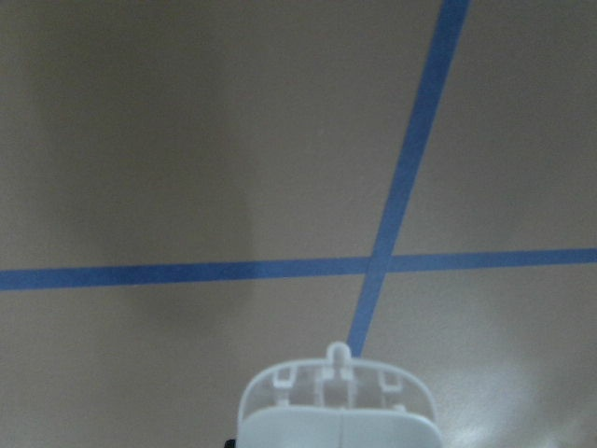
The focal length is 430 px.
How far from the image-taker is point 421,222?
20.3 centimetres

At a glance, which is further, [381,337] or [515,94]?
[381,337]

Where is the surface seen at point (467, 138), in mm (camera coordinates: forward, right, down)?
(182, 71, -37)

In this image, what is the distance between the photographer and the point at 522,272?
241 mm

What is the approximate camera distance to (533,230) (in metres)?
0.219

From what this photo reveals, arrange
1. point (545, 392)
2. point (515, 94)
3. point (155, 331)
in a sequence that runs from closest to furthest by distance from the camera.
point (515, 94)
point (155, 331)
point (545, 392)

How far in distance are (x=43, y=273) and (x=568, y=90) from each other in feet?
0.751

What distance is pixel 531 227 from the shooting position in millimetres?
217

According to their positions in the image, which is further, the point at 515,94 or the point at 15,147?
the point at 515,94

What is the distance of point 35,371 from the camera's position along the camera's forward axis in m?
0.202

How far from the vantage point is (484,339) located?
0.888 feet

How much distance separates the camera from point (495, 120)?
17.9 centimetres

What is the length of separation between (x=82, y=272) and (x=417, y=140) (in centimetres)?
15.1

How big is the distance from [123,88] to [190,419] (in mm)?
191

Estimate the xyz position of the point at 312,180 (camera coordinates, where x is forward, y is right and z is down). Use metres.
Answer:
(0.180, 0.006, -0.019)

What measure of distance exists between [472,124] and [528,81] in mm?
26

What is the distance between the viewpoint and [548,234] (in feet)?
0.736

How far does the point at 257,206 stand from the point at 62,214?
76 millimetres

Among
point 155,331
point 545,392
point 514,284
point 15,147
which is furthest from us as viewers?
point 545,392

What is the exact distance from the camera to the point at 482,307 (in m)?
0.252

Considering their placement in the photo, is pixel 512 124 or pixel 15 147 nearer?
pixel 15 147

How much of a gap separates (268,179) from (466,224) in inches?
3.94

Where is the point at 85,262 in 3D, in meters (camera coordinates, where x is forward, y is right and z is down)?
(0.181, -0.089, 0.015)
